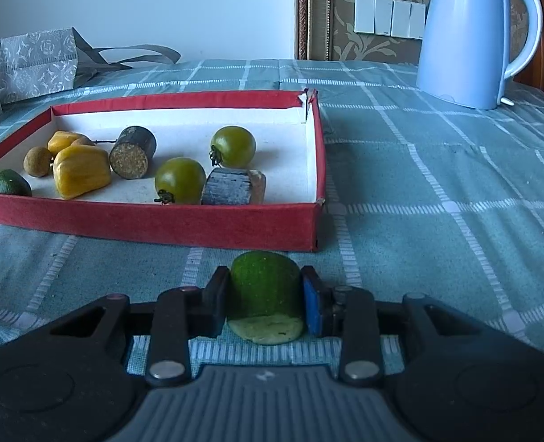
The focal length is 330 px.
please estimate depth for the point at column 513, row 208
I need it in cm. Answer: 21.9
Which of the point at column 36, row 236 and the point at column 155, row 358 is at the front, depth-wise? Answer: point at column 155, row 358
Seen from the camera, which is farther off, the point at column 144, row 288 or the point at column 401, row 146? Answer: point at column 401, row 146
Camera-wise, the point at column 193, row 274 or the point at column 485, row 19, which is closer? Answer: point at column 193, row 274
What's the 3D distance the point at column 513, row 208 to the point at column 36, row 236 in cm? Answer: 36.8
